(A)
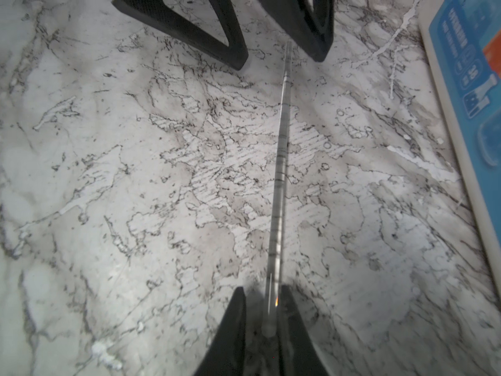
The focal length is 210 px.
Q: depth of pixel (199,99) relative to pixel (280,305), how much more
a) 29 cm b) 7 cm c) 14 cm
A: b
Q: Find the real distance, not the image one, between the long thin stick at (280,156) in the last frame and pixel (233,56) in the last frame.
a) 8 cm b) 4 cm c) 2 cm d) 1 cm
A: a
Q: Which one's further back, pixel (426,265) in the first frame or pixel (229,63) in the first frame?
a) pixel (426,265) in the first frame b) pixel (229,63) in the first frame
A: b
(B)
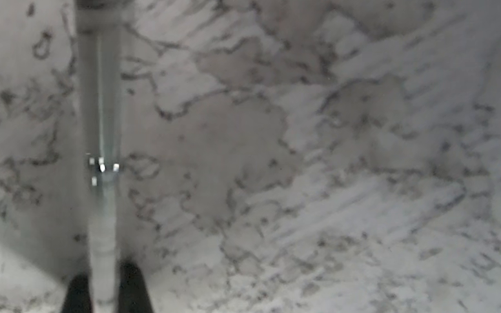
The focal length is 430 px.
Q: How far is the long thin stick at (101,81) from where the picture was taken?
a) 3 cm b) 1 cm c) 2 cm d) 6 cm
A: d
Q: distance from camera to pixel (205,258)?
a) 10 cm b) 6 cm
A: a
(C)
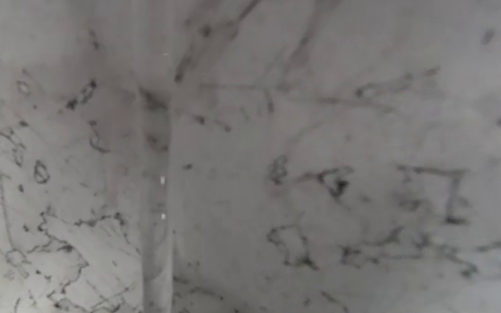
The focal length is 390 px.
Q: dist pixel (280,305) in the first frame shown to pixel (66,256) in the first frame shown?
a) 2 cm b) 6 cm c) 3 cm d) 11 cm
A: d
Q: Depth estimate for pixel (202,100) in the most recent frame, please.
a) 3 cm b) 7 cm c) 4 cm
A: b
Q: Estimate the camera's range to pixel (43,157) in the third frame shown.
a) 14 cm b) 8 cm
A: b
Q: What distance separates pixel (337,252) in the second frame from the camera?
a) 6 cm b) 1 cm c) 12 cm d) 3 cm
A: c
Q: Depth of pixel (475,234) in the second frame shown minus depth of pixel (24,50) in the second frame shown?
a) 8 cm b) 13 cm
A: a
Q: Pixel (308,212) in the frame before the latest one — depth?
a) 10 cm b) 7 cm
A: a
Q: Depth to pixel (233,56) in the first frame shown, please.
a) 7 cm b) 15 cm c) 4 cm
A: b
